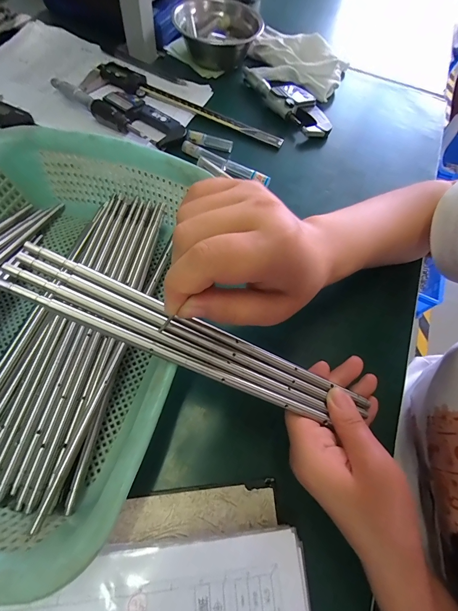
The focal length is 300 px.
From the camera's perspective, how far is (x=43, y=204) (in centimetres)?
30.4

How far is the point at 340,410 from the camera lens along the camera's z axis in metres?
0.205

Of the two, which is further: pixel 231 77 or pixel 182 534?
pixel 231 77

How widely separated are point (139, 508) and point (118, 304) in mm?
149

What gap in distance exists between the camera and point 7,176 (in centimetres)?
27.2

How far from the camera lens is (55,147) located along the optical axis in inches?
10.43

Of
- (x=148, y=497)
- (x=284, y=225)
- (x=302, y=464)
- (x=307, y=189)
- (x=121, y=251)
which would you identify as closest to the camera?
(x=284, y=225)

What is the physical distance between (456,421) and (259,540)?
0.153 metres

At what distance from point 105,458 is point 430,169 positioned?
493 mm

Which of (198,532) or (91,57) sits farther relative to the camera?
(91,57)

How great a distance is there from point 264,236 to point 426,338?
1181 mm

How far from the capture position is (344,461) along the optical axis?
18.6 centimetres

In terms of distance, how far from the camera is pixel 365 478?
0.176m

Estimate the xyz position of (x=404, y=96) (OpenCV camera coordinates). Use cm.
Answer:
(27.0, -32.2, 46.3)

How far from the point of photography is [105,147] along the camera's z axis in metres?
0.264

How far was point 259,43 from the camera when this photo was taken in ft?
1.509

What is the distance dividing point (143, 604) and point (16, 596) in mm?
69

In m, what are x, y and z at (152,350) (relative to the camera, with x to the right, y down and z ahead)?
(-0.046, 0.027, 0.179)

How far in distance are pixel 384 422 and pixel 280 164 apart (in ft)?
1.048

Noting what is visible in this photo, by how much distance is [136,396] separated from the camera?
24.6 cm

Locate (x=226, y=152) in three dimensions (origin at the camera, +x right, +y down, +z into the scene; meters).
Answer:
(-0.003, -0.193, 0.379)

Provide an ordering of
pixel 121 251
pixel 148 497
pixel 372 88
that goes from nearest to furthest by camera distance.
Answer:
1. pixel 148 497
2. pixel 121 251
3. pixel 372 88

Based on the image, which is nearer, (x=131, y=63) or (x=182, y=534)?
(x=182, y=534)
